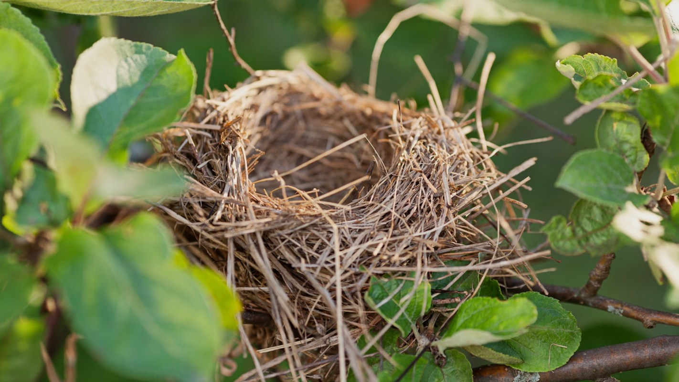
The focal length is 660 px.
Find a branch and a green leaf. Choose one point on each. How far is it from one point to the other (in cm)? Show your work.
Branch: pixel (523, 113), depth: about 27.2 cm
Green leaf: pixel (128, 92), depth: about 18.3 cm
Gap in the image plane: about 13.4 cm
Depth gap = 27.2 - 18.3 = 8.9 cm
Total distance = sqrt(gap in the image plane^2 + depth gap^2) = sqrt(13.4^2 + 8.9^2) = 16.1 cm
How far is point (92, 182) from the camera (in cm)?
15.2
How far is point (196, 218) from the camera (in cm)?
21.8
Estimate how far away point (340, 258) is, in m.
0.218
